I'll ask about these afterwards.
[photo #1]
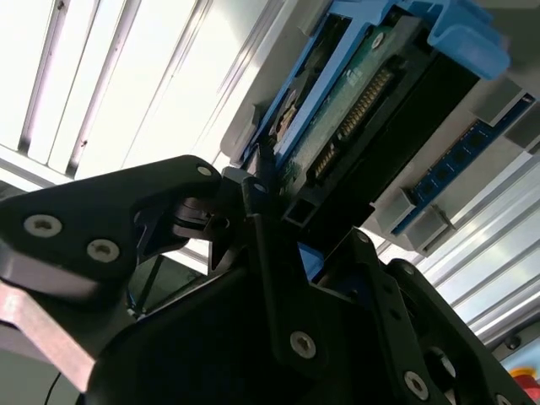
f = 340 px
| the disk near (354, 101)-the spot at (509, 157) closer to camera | the disk near (354, 101) |
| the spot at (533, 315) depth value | 368 millimeters |
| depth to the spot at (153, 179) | 94 millimeters |
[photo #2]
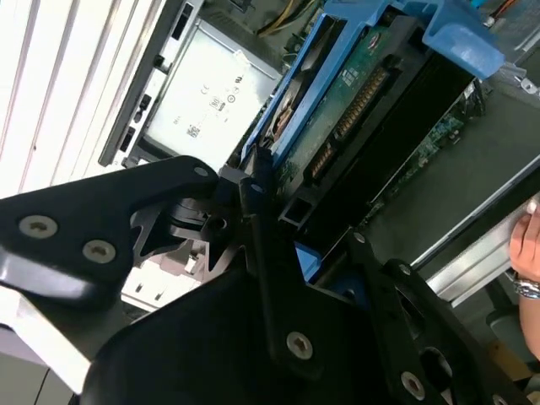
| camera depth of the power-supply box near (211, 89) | 283 millimeters |
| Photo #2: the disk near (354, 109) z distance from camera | 106 millimeters |
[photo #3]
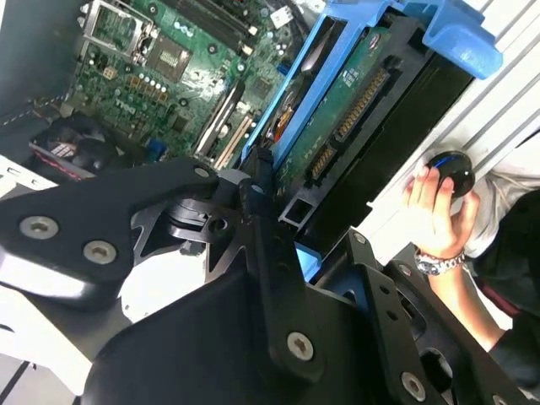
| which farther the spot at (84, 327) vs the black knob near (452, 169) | the black knob near (452, 169) |
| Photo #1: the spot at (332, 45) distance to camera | 159 millimeters |
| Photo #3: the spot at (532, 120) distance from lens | 439 millimeters |
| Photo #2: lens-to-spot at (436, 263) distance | 360 millimeters |
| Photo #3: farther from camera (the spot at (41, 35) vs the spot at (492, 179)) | the spot at (492, 179) |
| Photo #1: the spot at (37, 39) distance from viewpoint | 233 millimeters |
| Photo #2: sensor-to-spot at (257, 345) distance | 65 millimeters |
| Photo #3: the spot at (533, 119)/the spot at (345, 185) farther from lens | the spot at (533, 119) |
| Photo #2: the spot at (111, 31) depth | 405 millimeters |
